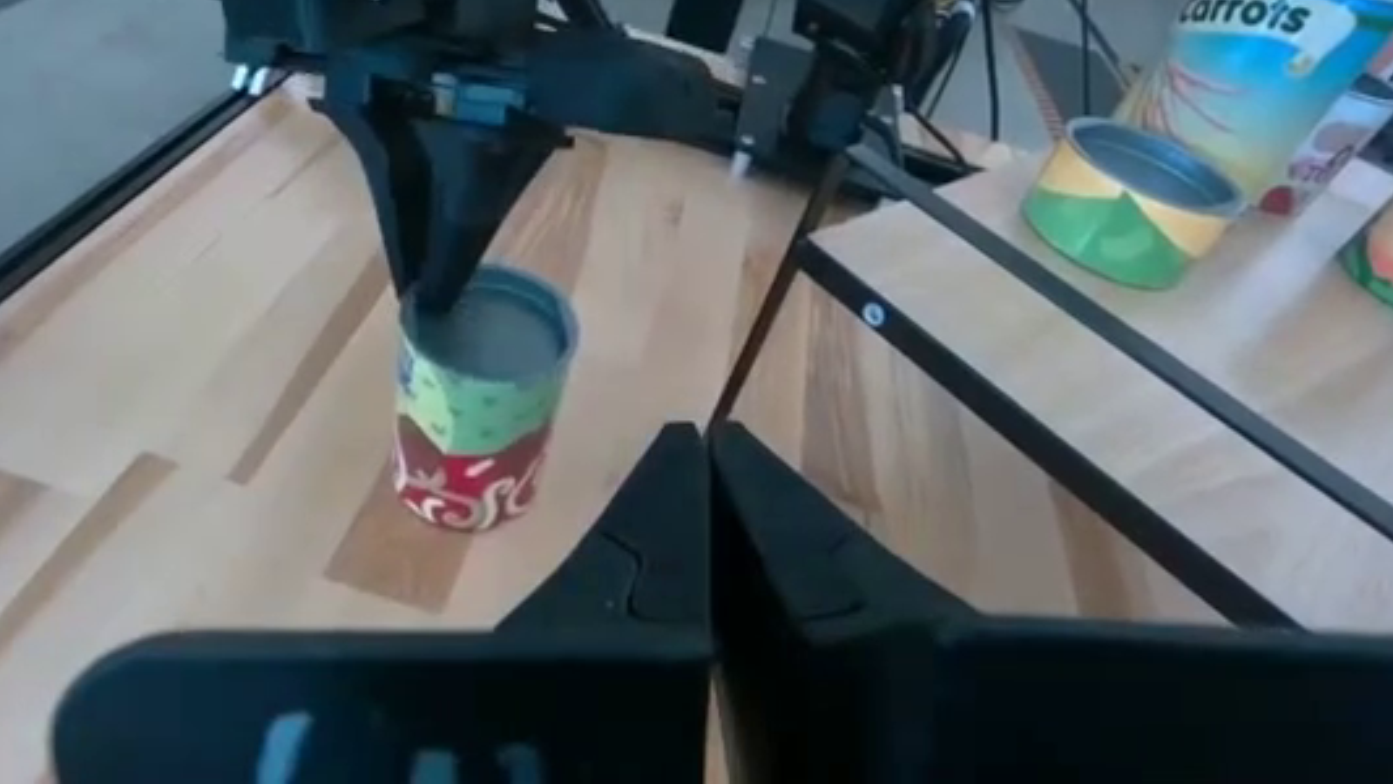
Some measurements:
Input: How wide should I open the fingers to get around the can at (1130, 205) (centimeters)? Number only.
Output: 6.0
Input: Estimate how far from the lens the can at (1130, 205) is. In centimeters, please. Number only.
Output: 29.0
